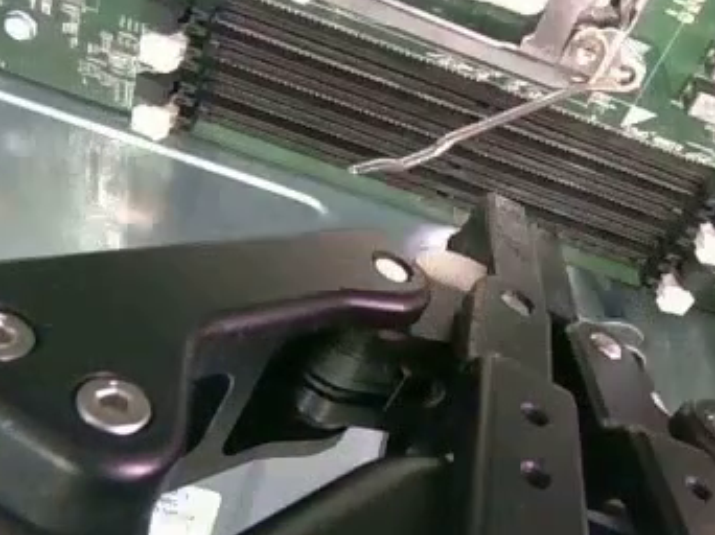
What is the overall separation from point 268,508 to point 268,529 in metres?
0.100

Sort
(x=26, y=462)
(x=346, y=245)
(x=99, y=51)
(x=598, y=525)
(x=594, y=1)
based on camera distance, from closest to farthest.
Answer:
(x=26, y=462)
(x=598, y=525)
(x=346, y=245)
(x=594, y=1)
(x=99, y=51)

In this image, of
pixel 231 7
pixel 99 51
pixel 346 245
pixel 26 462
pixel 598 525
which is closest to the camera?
pixel 26 462

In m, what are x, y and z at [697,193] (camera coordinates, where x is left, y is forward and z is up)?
(-0.092, 0.215, 0.020)

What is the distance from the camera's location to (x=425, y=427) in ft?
0.335

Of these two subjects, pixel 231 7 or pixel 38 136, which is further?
pixel 38 136

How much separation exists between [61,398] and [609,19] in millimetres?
161

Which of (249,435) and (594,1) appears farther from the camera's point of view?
(594,1)

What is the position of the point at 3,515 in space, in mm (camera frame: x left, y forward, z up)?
(29, 71, -20)

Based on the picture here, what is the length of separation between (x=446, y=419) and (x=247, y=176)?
0.153m

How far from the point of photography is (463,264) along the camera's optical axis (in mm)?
130

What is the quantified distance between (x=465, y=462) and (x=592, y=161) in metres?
0.154

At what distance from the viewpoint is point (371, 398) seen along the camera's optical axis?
0.109 meters

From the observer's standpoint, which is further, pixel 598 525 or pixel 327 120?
pixel 327 120

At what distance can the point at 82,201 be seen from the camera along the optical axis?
0.215m

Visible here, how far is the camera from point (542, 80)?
0.206 m

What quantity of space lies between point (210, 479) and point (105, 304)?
9.7 centimetres

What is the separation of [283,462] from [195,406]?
0.286 ft

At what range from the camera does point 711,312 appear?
0.815 feet

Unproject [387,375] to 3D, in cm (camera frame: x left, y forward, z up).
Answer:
(-0.4, 10.9, -1.4)

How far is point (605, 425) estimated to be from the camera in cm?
10.2

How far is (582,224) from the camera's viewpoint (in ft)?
0.765

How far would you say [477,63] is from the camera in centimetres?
20.8
